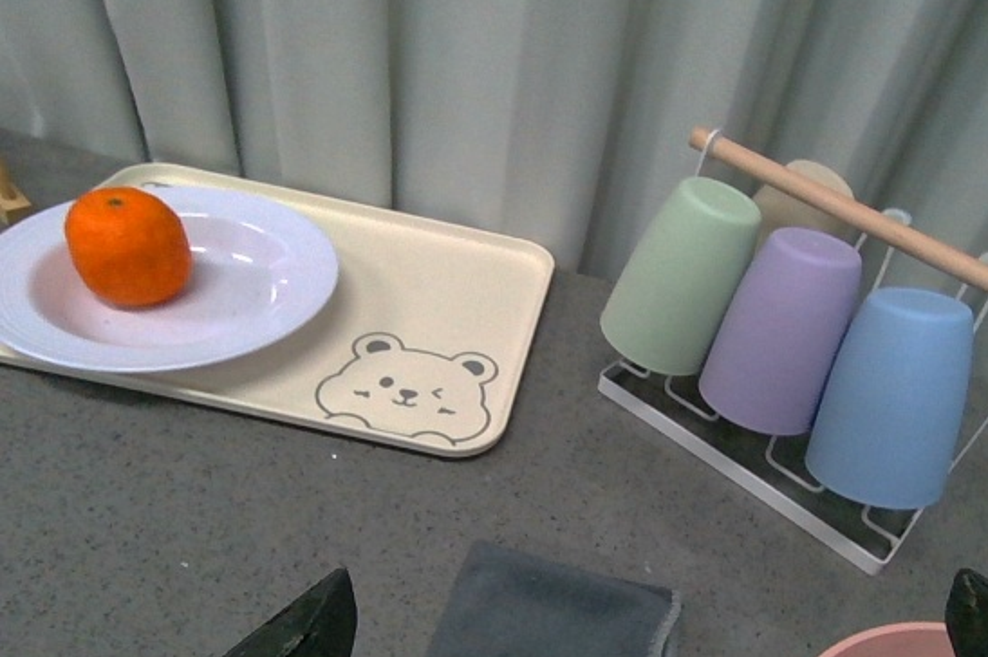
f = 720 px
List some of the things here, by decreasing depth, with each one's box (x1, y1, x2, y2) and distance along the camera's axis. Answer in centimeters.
- white plate: [0, 186, 338, 374]; 56.4 cm
- beige bear tray: [0, 164, 555, 457]; 53.7 cm
- orange fruit: [63, 188, 193, 307]; 46.6 cm
- beige cup: [753, 159, 854, 245]; 44.9 cm
- green cup: [601, 177, 760, 375]; 43.2 cm
- purple cup: [699, 227, 862, 435]; 40.8 cm
- blue cup: [806, 287, 974, 509]; 38.0 cm

